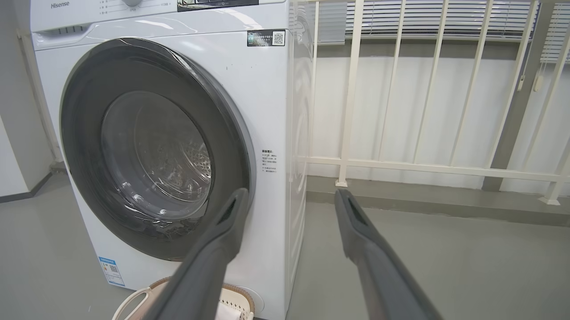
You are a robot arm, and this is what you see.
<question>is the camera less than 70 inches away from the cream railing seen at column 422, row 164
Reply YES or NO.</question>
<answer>YES.</answer>
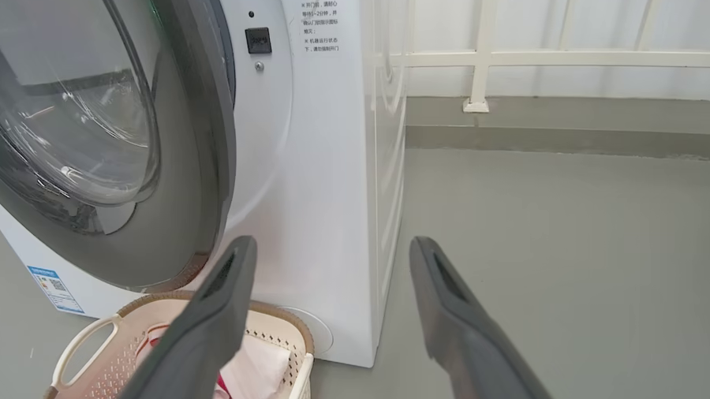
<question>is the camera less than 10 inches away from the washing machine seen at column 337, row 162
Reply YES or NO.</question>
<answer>NO.</answer>
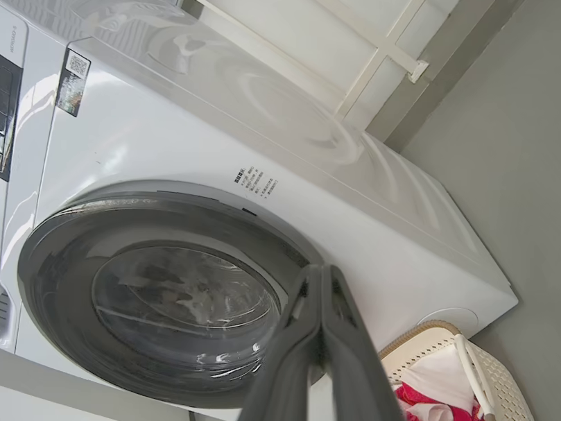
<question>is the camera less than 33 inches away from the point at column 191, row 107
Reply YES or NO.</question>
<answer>YES.</answer>
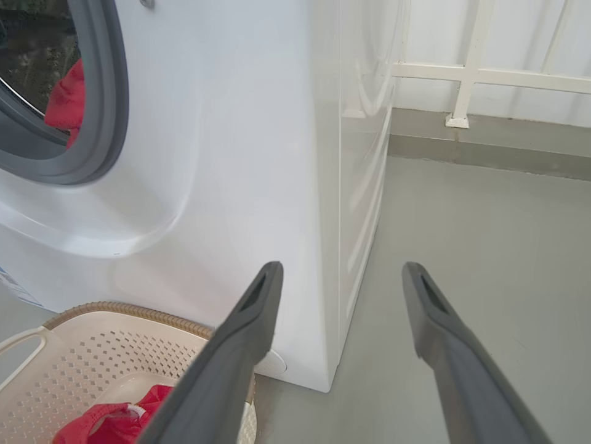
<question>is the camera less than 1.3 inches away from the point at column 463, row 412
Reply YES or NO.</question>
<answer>NO.</answer>
